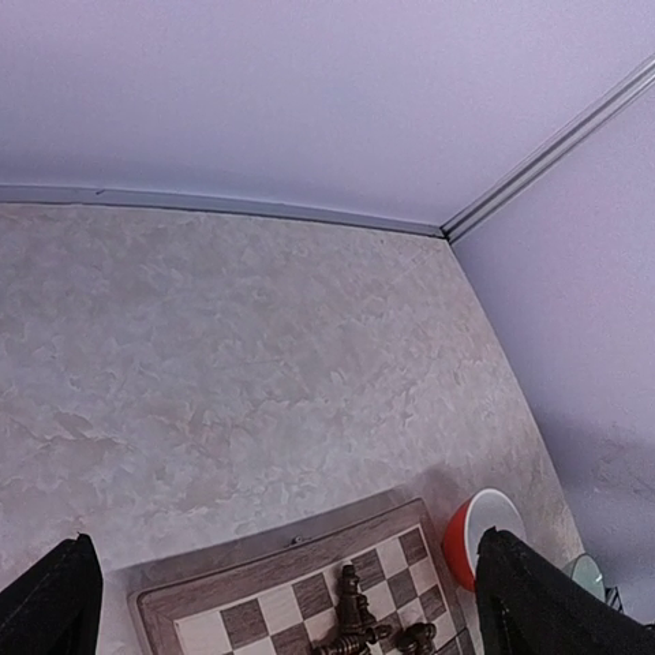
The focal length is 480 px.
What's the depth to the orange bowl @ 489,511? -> 45.3 centimeters
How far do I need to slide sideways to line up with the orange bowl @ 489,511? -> 22.1 centimeters to the right
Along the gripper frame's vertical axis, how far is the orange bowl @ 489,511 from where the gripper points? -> 28.5 centimeters down
